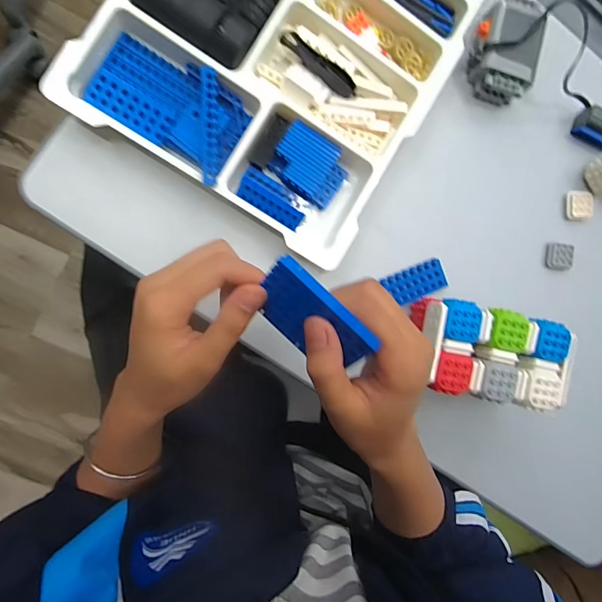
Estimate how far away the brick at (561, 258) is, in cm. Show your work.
Edges: (544, 257), (574, 257)
True size ≈ 3.1 cm
Size in pixels = 574 − 544 = 30 px
Focal length ≈ 400 px
Distance = focal length × true size / size in pixels = 400 × 3.1 / 30 = 41.3 cm
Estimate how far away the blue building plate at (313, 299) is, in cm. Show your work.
Edges: (276, 262), (374, 354)
True size ≈ 7.6 cm
Size in pixels = √((374 − 276)² + (354 − 262)²) = 134 px
Distance = focal length × true size / size in pixels = 400 × 7.6 / 134 = 22.7 cm
